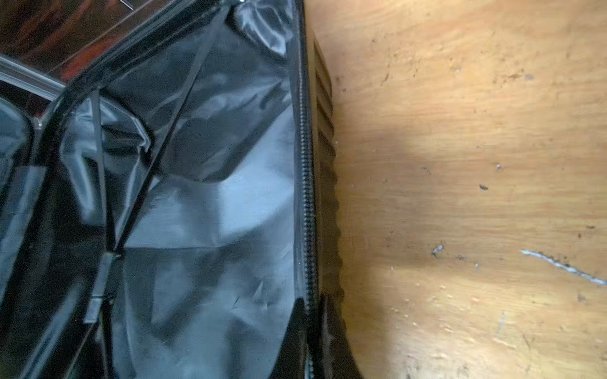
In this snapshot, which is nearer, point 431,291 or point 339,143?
point 431,291

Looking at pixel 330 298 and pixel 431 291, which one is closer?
pixel 330 298

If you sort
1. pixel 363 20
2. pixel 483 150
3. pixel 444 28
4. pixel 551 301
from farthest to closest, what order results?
pixel 363 20, pixel 444 28, pixel 483 150, pixel 551 301

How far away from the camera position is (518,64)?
15.2 cm

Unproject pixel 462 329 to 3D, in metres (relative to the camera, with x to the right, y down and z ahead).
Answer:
(0.100, 0.083, 0.134)

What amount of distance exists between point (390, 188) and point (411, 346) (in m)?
0.10

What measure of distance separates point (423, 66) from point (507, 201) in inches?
4.58

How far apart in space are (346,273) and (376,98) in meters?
0.14

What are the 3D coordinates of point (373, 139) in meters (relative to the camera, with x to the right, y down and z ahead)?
(0.060, -0.040, 0.185)

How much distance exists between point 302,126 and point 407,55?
0.15m

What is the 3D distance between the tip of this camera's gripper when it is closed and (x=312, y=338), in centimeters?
1.4

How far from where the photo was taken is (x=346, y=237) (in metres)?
0.18

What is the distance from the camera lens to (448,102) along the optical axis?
0.544ft

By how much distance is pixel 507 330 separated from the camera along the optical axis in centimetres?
12.6

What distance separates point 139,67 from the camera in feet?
0.71

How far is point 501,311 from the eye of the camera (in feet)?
0.42

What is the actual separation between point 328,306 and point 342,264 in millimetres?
92

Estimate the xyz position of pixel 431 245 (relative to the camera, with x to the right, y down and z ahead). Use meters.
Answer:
(0.090, 0.038, 0.151)

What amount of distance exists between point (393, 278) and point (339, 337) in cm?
10.3

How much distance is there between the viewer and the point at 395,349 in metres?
0.15

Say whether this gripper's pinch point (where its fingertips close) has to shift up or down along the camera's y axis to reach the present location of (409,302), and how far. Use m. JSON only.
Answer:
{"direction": "down", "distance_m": 0.024}

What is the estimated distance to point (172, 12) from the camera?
0.579 ft

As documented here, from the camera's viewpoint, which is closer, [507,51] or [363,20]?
[507,51]

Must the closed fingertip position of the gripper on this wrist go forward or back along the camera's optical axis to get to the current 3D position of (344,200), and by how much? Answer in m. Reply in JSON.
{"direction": "forward", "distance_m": 0.088}

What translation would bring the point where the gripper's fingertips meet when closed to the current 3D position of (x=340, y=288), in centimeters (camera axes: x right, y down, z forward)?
(2.7, 2.1, 6.9)

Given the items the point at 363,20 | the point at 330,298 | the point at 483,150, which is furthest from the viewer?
the point at 363,20

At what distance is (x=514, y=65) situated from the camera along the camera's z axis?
0.15m
